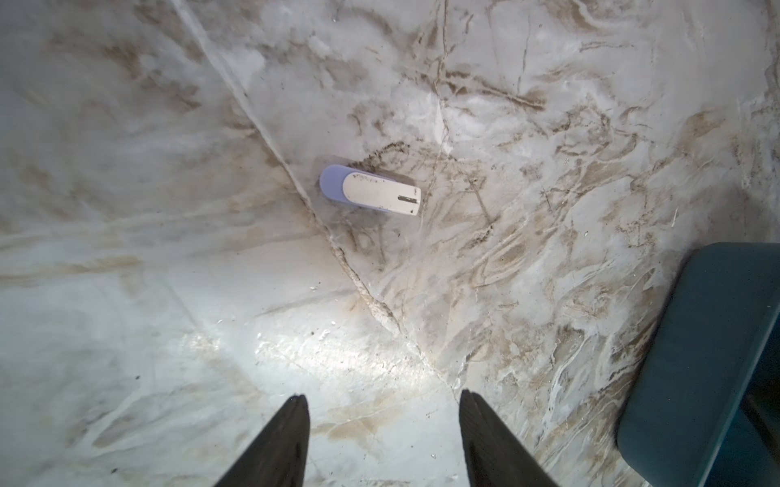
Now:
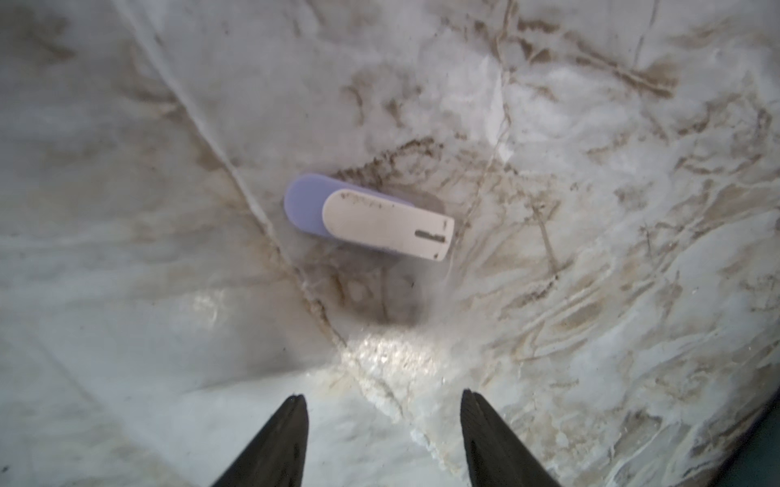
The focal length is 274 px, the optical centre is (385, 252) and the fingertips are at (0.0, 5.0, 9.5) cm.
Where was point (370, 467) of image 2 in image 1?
[381, 372]
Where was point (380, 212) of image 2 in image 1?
[376, 185]
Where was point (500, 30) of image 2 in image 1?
[436, 78]
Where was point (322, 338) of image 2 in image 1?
[344, 274]
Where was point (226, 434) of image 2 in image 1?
[281, 348]
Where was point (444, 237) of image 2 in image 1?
[416, 200]
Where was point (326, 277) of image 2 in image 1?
[344, 232]
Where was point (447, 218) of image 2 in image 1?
[416, 188]
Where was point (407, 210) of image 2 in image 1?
[392, 183]
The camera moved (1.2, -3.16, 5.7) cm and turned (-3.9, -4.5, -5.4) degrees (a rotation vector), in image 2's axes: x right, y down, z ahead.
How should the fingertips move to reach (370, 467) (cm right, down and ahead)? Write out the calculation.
In image 1: (381, 372)
Lens distortion: small
With the camera's turn undone = (381, 372) rotated by (3.9, 4.5, 5.4) degrees = (392, 351)
Shift in y = 351 - 467 = -116 px
Pixels from centre = 351 - 252 = 99 px
Depth = (focal length × move down - pixels from centre × move ahead) / shift = (274 × (-3.16) - 99 × 5.7) / (-116) = (-865.84 - 564.3) / (-116) = -1430.14 / (-116) = 12.3 cm
Right of the camera ≈ -0.7 cm
Down from the camera ≈ 9.1 cm
From the fingertips = (right, down, depth) - fingertips = (-0.7, 9.1, 12.3) - (0.0, 5.0, 9.5) = (-0.7, 4.1, 2.8) cm
Between the fingers? no
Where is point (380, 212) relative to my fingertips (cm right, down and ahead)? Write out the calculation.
In image 1: (376, 185)
Lens distortion: small, but non-square pixels can throw off triangulation
Estimated depth ≈ 8.9 cm
Right of the camera = (x - centre x) × depth / focal length = (380 - 385) × 8.9 / 274 = -0.2 cm
Down from the camera = (y - centre y) × depth / focal length = (212 - 252) × 8.9 / 274 = -1.3 cm
From the fingertips = (right, down, depth) - fingertips = (-0.2, -1.3, 8.9) - (0.0, 5.0, 9.5) = (-0.2, -6.3, -0.6) cm
Between the fingers? no
